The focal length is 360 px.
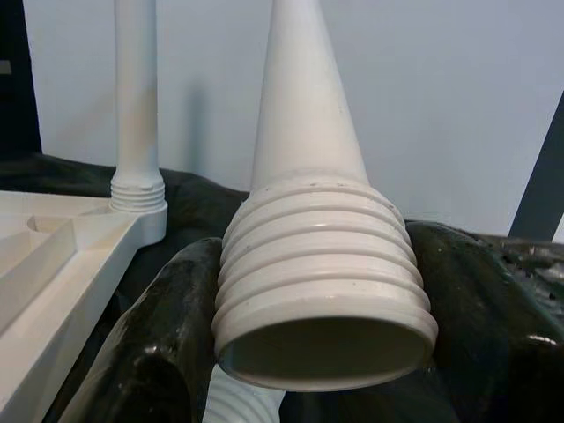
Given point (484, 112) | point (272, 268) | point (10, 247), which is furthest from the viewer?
point (484, 112)

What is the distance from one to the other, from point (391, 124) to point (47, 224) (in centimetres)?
41.1

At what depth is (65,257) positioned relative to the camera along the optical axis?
276 mm

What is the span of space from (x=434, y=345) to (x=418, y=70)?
0.469 m

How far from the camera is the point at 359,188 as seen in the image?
0.249ft

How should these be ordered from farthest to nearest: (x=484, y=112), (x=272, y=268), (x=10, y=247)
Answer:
(x=484, y=112)
(x=10, y=247)
(x=272, y=268)

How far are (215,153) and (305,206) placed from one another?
0.437m

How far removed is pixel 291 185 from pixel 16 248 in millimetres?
272

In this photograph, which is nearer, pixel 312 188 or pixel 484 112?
pixel 312 188

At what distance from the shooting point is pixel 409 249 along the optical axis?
73 millimetres

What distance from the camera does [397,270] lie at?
67 mm

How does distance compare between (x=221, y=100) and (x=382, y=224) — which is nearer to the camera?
(x=382, y=224)

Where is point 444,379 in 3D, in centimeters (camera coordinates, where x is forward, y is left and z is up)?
(6.5, -3.0, -3.2)

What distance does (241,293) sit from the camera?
0.065 metres

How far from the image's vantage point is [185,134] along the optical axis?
0.487 m

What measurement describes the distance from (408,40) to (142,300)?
1.604 feet

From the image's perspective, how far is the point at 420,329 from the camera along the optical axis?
64 millimetres

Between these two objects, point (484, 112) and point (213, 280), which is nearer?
point (213, 280)

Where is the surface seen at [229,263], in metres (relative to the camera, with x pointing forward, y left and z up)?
(0.074, 0.011, -0.011)

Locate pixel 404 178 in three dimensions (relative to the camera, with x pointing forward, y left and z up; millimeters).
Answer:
(490, -167, 41)

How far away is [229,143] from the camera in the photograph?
1.598 feet

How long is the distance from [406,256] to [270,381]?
0.040 metres

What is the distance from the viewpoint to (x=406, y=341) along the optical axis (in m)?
0.073
